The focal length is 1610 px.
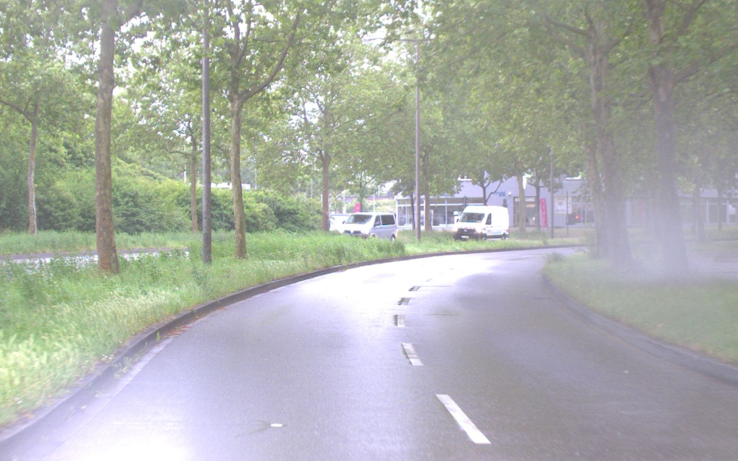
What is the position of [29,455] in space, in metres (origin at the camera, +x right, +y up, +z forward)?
(-1.86, -1.22, 8.75)

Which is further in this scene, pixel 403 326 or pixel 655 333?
pixel 403 326

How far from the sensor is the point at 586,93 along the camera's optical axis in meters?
48.6

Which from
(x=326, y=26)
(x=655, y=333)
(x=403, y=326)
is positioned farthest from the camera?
(x=326, y=26)

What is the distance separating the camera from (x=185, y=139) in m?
78.9

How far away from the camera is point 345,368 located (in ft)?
54.5

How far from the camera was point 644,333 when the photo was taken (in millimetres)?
20774

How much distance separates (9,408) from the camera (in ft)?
35.5

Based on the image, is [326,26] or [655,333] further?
[326,26]

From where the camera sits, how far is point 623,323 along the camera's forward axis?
905 inches

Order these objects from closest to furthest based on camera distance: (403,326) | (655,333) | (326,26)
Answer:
(655,333) → (403,326) → (326,26)

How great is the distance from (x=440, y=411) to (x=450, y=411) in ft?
0.41

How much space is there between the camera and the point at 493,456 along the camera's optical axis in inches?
420

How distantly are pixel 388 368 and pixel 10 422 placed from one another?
6804 mm

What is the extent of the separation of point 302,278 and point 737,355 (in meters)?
21.4

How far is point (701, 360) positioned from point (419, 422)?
6388mm

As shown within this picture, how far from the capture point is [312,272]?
3952 centimetres

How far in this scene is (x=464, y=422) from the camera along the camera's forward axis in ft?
40.0

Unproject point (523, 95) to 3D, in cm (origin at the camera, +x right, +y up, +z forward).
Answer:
(507, 442, 5295)

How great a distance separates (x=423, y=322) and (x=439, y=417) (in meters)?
10.9

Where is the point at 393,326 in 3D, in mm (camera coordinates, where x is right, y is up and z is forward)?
(335, -1333, 22345)

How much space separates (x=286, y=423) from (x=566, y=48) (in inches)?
1431
